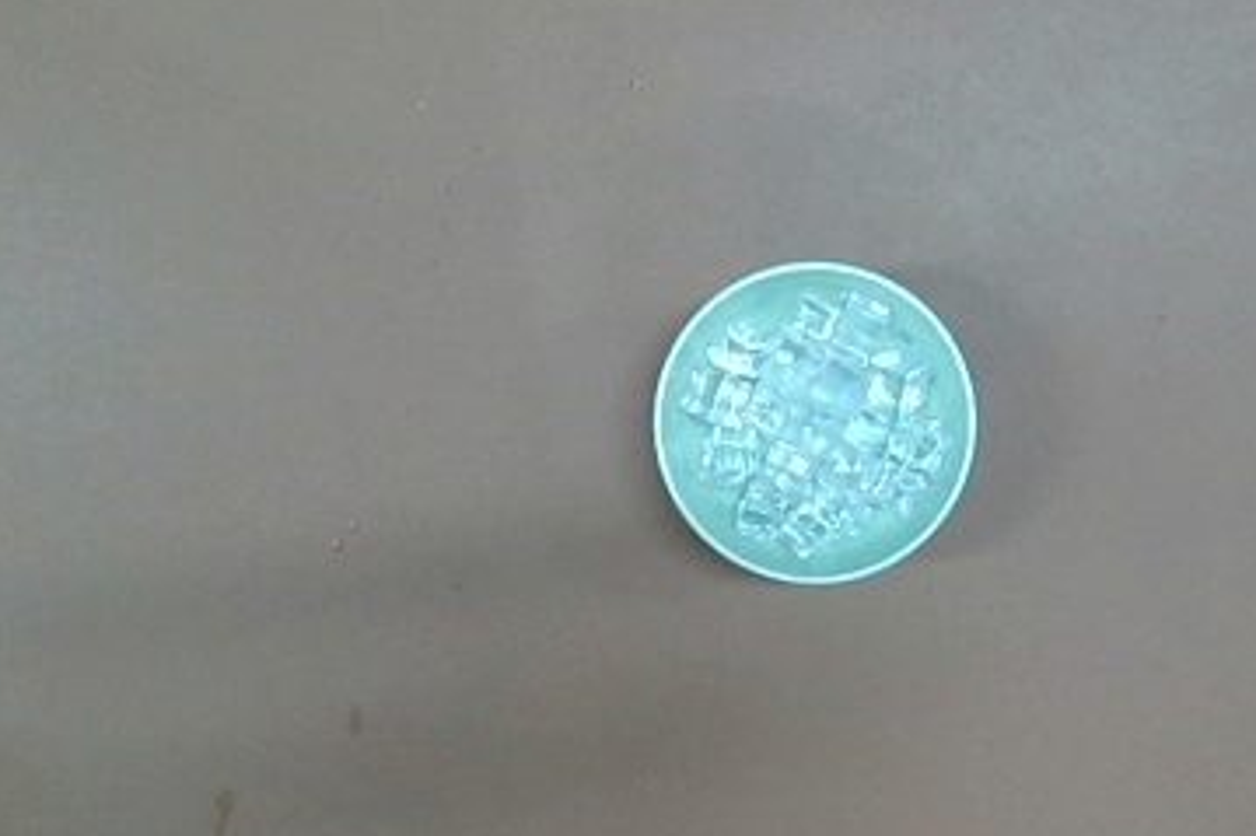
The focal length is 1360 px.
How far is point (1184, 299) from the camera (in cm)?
60.6
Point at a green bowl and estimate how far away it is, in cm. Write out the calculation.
Position in the image: (767, 295)
Endpoints: (655, 423), (974, 423)
Apparent span = 974 - 655 = 319 px
Actual span ≈ 13.5 cm
Depth = focal length * actual span / apparent span = 1360 * 13.5 / 319 = 57.6 cm
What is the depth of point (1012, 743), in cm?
64.3
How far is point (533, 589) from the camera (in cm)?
63.1
